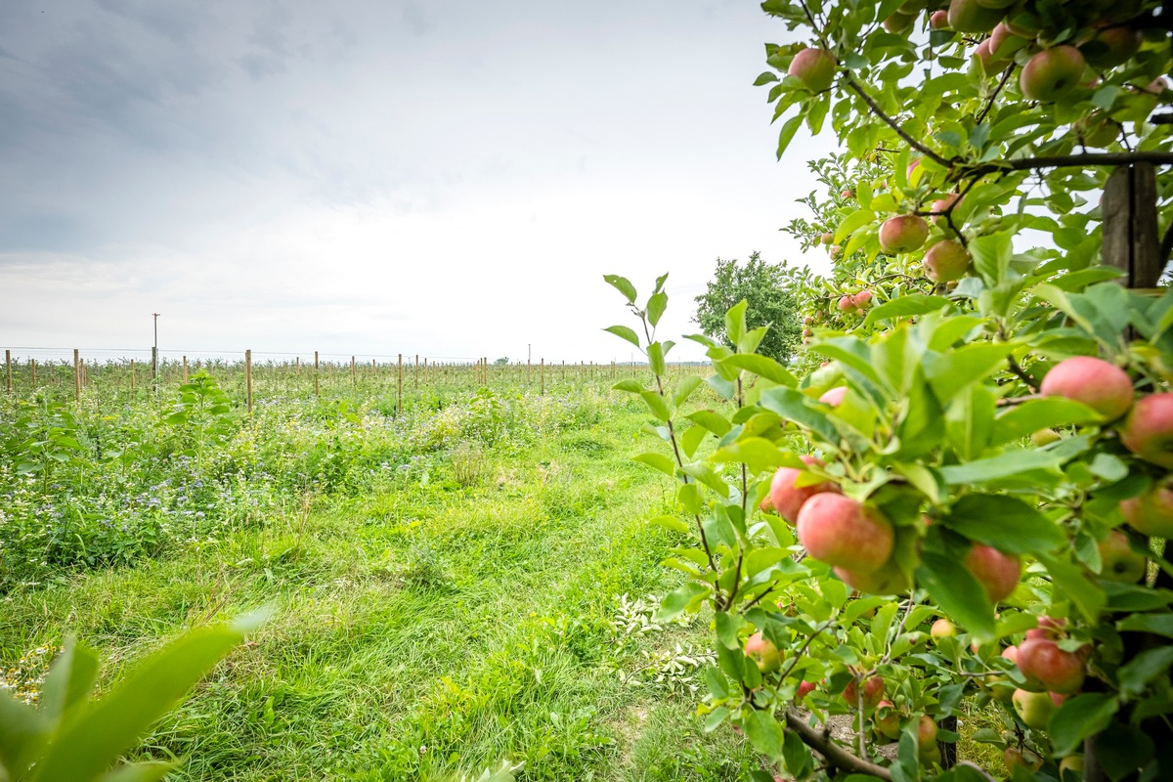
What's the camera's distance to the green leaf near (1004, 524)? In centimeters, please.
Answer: 44.9
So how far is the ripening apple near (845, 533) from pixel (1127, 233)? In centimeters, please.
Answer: 45.7
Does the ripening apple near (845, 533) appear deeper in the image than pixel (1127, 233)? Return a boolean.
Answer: False
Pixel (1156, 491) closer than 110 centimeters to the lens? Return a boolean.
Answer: True
